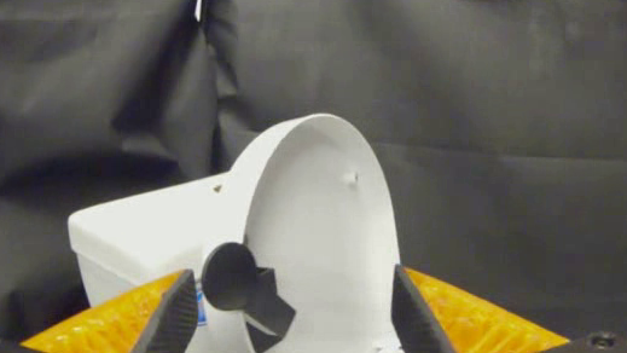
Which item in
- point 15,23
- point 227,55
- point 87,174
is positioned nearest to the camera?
point 15,23

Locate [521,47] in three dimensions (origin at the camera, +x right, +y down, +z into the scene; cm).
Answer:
(35.7, -23.8, 57.4)

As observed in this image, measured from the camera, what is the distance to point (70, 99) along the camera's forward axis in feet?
1.42

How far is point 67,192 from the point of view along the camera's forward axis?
1.470 ft

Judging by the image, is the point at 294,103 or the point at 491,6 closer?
the point at 491,6

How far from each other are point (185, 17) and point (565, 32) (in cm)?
66.3

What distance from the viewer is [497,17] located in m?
0.57

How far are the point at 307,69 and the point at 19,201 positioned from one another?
53.1 centimetres

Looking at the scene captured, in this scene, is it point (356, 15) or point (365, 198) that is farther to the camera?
point (356, 15)

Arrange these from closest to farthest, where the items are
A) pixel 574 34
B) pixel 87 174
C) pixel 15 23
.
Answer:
pixel 15 23
pixel 87 174
pixel 574 34

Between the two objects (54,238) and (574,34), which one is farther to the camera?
(574,34)

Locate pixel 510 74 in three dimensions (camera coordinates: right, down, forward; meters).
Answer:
(0.336, -0.188, 0.592)

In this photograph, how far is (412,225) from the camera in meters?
0.71

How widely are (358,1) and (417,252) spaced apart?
0.54 m

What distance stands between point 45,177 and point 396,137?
55.6cm

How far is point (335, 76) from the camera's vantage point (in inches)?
26.83

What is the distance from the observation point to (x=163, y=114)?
592mm

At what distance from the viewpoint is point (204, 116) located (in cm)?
65.9

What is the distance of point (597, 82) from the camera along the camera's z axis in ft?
1.80

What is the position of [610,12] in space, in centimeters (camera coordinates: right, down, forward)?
(54.0, -30.9, 50.1)

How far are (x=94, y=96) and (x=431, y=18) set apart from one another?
552 mm

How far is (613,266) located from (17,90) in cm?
105.0

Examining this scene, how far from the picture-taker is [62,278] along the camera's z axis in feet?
1.38
